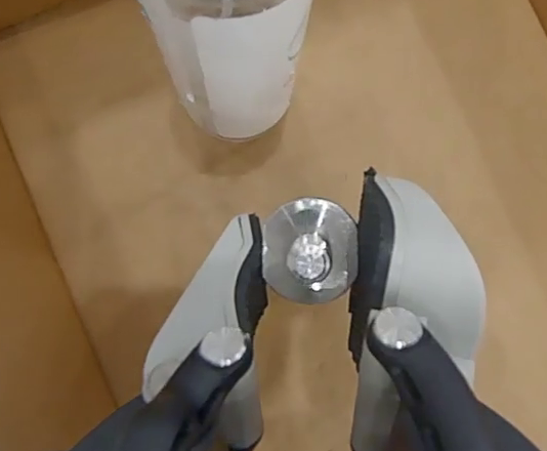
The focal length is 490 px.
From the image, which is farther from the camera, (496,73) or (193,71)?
(496,73)

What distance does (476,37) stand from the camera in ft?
0.59

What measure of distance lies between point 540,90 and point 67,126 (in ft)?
0.58

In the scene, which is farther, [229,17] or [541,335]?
[541,335]

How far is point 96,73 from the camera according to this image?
0.18 meters

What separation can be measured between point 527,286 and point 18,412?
16.3 centimetres

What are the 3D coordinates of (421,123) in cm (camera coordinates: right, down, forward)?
(5.5, -3.8, 17.7)

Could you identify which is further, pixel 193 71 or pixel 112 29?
pixel 112 29

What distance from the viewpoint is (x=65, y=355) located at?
0.15m

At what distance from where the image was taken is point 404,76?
0.587ft

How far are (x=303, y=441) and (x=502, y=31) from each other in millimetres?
171

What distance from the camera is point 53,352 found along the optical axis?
0.470ft

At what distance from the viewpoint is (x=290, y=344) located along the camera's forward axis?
171 millimetres

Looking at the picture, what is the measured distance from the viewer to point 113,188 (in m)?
0.17

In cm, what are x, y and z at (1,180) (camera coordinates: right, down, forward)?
(-8.3, -1.4, 15.8)

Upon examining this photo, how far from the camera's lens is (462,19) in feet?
0.59

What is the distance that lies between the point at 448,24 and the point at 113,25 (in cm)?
12.5

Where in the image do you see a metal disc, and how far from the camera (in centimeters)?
(305,267), 12.2 centimeters
